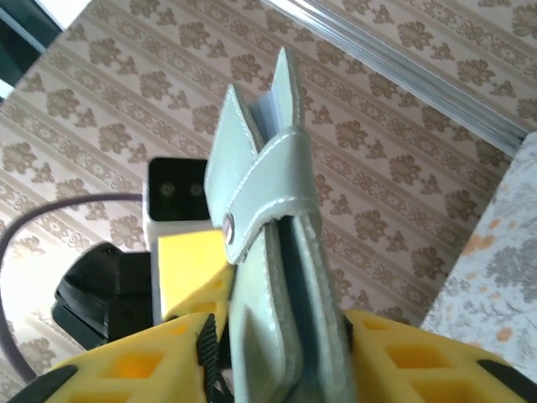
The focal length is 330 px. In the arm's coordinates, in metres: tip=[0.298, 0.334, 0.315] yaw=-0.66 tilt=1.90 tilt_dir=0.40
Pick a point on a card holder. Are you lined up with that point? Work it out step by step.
Card holder: at (268, 252)
Going straight down, the gripper lands at: (275, 326)
Error right in the picture ≈ 0.016 m (measured parallel to the ground, though from here the point appears left of the landing spot)
Error up in the picture ≈ -0.013 m (measured parallel to the ground, though from here the point appears above the landing spot)
Picture right, in the arm's axes = (cos(yaw), sin(yaw)) = (cos(-0.66), sin(-0.66)) = (0.790, -0.613)
Picture up, in the arm's axes = (-sin(yaw), cos(yaw)) = (0.613, 0.790)
Move = error right × picture right + error up × picture up = 0.016 × (0.790, -0.613) + (-0.013) × (0.613, 0.790) = (0.005, -0.020) m
Goal = tip + move = (0.298, 0.334) + (0.005, -0.020) = (0.303, 0.314) m
Length of the move = √(0.005² + (-0.020)²) = 0.021 m
Lined up (within 0.02 m)? 0.021 ≥ 0.02, so no
